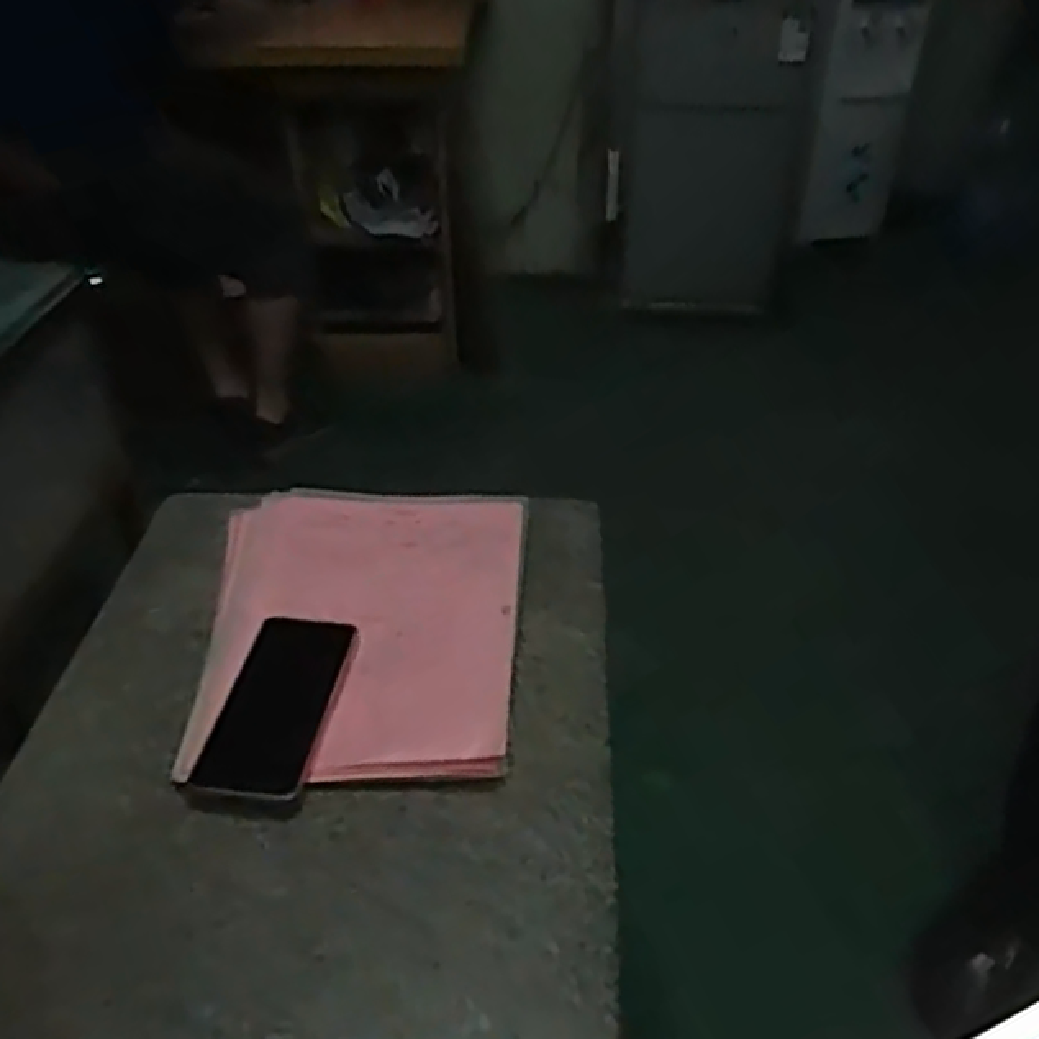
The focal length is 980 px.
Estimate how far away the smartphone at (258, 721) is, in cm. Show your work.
Edges: (302, 619), (238, 798)
True size across the view ~ 14.0 cm
Size in pixels = sqrt((302 - 238)**2 + (798 - 619)**2) = 190 px
Depth = focal length * true size / size in pixels = 980 * 14.0 / 190 = 72.2 cm
